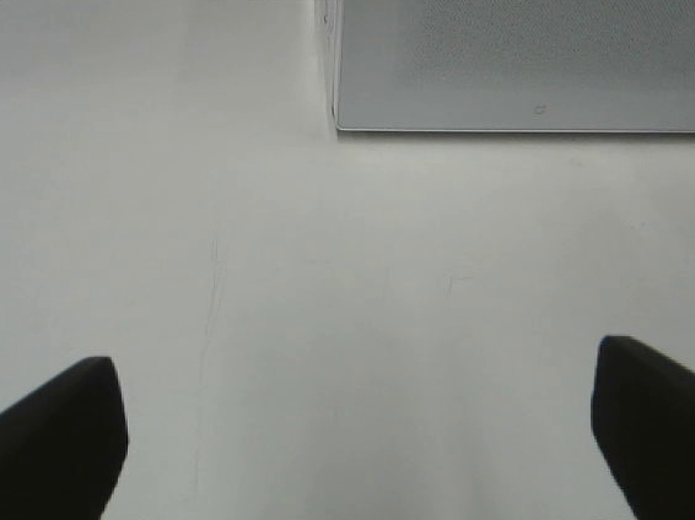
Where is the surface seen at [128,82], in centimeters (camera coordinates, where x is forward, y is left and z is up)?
(57.5, 20.6, 16.7)

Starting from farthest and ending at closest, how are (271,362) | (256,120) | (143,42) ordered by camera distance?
(143,42), (256,120), (271,362)

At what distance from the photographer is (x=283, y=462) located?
0.366m

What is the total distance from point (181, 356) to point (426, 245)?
198 millimetres

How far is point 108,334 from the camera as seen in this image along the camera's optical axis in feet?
1.353

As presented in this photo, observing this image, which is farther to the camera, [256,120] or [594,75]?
[256,120]

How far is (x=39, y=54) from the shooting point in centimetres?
59.4

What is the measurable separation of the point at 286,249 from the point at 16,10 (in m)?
0.428

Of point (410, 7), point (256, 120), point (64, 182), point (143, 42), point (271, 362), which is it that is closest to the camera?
point (271, 362)

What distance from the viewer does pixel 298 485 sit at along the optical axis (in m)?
0.358

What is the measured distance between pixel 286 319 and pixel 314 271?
1.80 inches

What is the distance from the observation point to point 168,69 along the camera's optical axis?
591mm

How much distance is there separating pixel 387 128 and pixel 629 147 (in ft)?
0.741

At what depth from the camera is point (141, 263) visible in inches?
17.65

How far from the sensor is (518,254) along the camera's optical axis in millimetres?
470

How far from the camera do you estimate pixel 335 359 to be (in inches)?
16.07

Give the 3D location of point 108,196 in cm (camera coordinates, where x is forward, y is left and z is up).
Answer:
(48.7, 18.9, 5.0)

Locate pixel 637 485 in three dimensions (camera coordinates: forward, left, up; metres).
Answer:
(0.107, -0.051, -0.039)

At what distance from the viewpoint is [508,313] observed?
436mm

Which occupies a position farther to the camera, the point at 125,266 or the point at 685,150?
the point at 685,150

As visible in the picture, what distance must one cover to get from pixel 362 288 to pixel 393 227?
0.065 metres

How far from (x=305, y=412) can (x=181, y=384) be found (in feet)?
0.267

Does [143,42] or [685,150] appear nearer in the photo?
[685,150]
